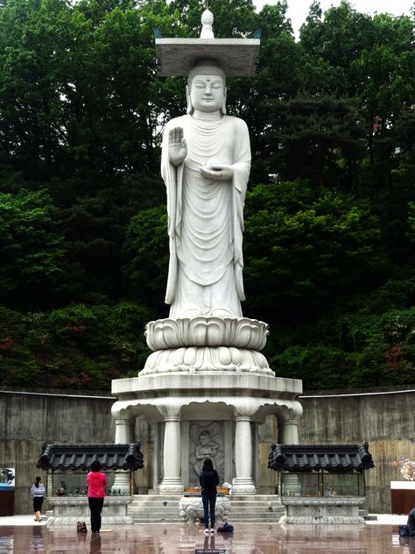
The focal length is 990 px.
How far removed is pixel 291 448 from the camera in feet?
63.7

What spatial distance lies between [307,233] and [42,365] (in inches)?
417

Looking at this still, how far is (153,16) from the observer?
4369 centimetres

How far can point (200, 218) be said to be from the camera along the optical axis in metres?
23.7

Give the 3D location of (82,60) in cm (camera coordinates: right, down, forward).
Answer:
(-543, -943, 4306)

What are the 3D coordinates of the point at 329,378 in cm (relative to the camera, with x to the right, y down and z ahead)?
(404, 335, 3275)

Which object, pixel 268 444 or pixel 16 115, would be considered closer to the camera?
pixel 268 444

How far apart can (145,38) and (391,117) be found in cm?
1126

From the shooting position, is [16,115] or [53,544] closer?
[53,544]

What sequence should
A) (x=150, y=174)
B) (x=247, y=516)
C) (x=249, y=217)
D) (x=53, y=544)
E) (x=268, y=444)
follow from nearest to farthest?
(x=53, y=544), (x=247, y=516), (x=268, y=444), (x=249, y=217), (x=150, y=174)

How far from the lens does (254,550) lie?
43.3 feet

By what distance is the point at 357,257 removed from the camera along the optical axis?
36156mm

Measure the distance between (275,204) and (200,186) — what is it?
1380 cm

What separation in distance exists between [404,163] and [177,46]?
18963mm

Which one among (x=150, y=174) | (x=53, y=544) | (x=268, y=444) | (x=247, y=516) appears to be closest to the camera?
(x=53, y=544)

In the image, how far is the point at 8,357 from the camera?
3184 cm

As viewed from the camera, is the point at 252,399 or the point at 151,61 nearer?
the point at 252,399

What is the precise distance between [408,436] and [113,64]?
2310 cm

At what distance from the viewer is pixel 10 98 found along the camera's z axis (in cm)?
4275

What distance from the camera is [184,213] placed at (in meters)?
23.8

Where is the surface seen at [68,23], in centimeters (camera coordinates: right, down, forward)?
(-605, -1105, 4316)

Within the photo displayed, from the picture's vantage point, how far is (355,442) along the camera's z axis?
28484 millimetres

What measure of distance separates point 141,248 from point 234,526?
2009 centimetres
